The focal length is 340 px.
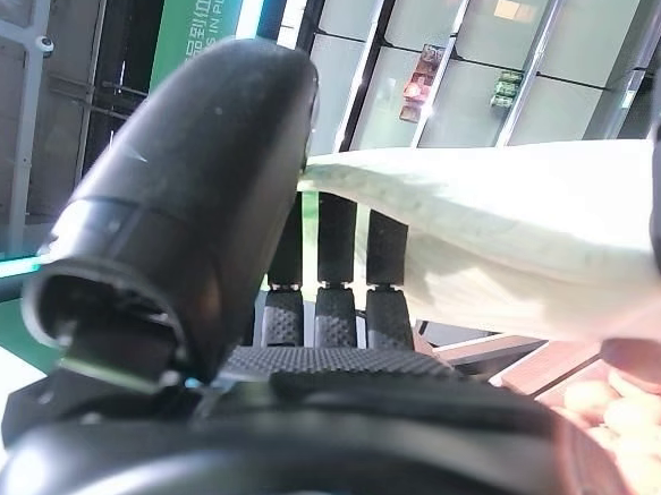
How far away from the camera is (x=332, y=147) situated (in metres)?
2.244

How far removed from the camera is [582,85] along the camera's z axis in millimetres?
1878

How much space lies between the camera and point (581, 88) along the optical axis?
187.8 centimetres

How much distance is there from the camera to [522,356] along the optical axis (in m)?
0.702

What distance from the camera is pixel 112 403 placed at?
0.161 feet

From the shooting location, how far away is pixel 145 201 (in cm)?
5.2

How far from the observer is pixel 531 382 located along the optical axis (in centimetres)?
67.4

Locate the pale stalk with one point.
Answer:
(511, 228)

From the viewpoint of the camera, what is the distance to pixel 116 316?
5.4cm

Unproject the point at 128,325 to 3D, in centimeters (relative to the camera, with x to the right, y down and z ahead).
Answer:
(-3.3, 1.3, 5.3)
